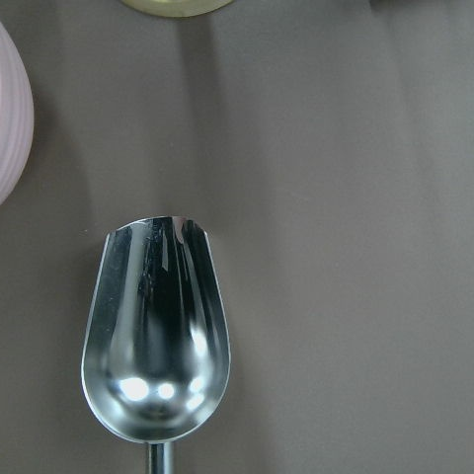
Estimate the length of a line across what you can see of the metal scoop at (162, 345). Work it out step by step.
Real size ≈ 9.6 cm
Edges: (84, 345), (229, 345)
Size in the image = 229 − 84 = 145 px
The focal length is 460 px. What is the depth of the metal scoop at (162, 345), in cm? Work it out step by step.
Depth = focal length × real size ÷ size in the image = 460 × 9.6 ÷ 145 = 30.5 cm
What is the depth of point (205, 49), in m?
0.33
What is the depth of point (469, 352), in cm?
33.1
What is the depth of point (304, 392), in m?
0.33
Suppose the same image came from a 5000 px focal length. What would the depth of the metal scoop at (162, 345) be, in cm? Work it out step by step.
Depth = focal length × real size ÷ size in the image = 5000 × 9.6 ÷ 145 = 331.0 cm
